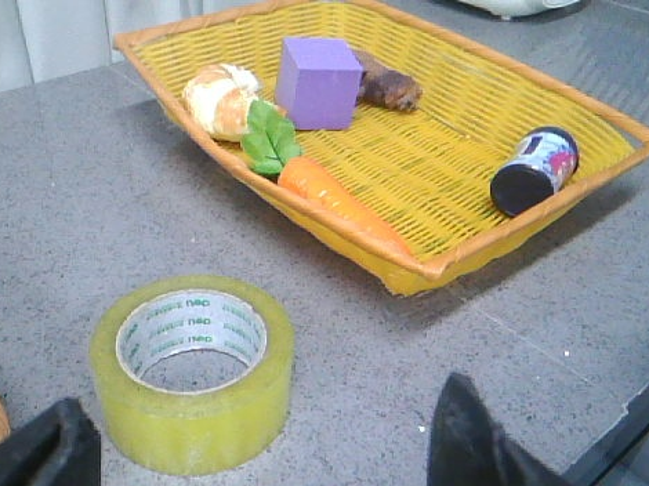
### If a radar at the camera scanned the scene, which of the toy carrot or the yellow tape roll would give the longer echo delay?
The toy carrot.

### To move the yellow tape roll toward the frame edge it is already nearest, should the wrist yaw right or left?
Right.

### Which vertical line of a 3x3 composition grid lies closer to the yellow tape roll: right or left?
Left.

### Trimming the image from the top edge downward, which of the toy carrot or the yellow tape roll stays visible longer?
The yellow tape roll.

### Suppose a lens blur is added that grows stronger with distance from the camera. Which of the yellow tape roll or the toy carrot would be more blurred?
The toy carrot.

